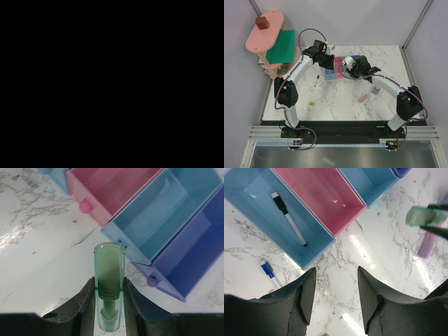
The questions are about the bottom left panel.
Prompt: Quick check: how far is the purple-blue bin at (198,246) from pixel (38,287)? A rough figure will do. Use a full sentence.
Response: Taking depth into account, the purple-blue bin at (198,246) and pixel (38,287) are 282 millimetres apart.

Prompt: How far from the light blue bin at (160,212) is the pink bin at (117,182)? A rough figure will do. Use a full sentence.
Response: Taking depth into account, the pink bin at (117,182) and the light blue bin at (160,212) are 90 millimetres apart.

Prompt: Quick one: depth of the light blue bin at (160,212)? A rough figure will do. Use a full sentence.
Response: In this image, the depth of the light blue bin at (160,212) is roughly 296 millimetres.

Prompt: Need to know the nearer one: pixel (71,182) or the purple-blue bin at (198,246). Use a full sentence.
Response: Comparing pixel (71,182) with the purple-blue bin at (198,246), the nearer to the camera is pixel (71,182).

